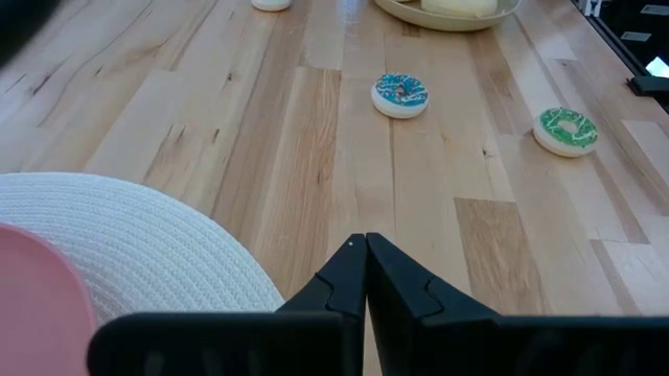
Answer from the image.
the spot at pixel (48, 330) depth value (centimetres) ... 15.5
the teal donut at (400, 94) depth value (centimetres) ... 28.9
the spot at pixel (176, 306) depth value (centimetres) ... 18.3
the spot at pixel (277, 303) depth value (centimetres) ... 18.8
the spot at pixel (278, 285) depth value (centimetres) ... 19.7
the spot at pixel (530, 60) depth value (centimetres) ... 37.2
camera-to-spot at pixel (307, 296) distance (centimetres) ... 6.6
